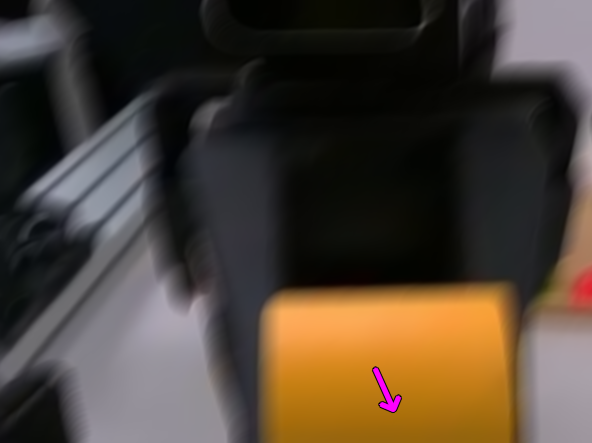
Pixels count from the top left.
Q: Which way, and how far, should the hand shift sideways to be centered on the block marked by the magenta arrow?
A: 0.5 cm to the right
